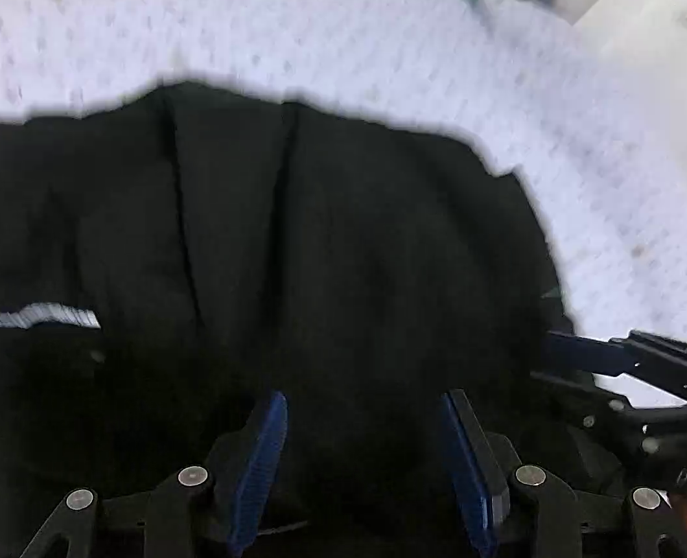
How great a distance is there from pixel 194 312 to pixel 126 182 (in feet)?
0.28

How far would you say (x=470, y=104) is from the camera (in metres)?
0.53

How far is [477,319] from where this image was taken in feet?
0.79

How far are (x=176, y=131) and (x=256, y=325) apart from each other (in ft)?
0.40

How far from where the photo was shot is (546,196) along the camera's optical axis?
50.2cm

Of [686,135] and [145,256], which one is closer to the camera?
[145,256]

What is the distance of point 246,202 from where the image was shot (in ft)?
0.68

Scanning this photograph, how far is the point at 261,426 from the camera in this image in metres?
0.09

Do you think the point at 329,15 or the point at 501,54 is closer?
the point at 329,15

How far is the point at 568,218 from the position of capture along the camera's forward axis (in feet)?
1.66

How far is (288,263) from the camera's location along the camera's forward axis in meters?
0.21

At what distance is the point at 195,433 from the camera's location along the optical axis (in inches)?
6.39

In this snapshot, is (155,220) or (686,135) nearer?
(155,220)

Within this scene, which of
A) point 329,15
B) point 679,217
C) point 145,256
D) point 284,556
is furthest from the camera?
point 679,217

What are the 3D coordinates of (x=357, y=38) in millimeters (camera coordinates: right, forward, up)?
(14, 477, 330)

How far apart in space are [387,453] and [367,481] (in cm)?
1.8

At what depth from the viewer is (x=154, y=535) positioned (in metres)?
0.05

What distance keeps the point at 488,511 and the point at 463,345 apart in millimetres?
174

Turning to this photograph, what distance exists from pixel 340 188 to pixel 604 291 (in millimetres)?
425

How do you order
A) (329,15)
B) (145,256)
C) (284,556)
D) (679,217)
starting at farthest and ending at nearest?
(679,217), (329,15), (145,256), (284,556)

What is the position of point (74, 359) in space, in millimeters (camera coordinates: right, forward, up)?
(-128, 154, -37)

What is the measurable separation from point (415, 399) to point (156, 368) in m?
0.13

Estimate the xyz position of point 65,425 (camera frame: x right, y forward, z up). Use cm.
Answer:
(-12.6, 13.8, -6.4)
